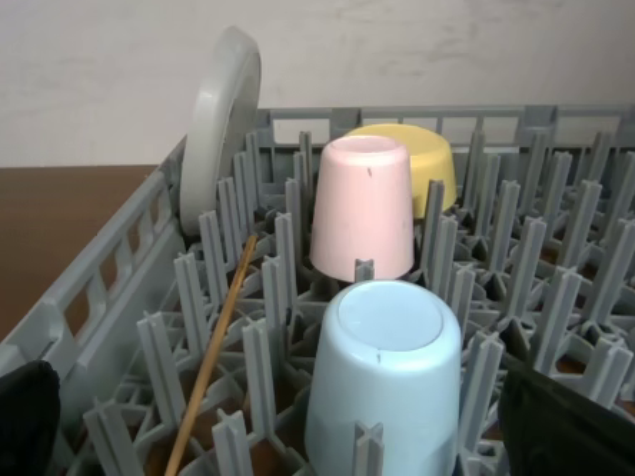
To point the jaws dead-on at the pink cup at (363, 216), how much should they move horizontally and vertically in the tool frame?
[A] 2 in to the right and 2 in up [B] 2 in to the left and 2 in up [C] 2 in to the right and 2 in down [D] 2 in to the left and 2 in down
C
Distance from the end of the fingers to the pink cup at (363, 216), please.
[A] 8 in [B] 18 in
A
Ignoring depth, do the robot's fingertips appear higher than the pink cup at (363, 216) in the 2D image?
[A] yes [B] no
B
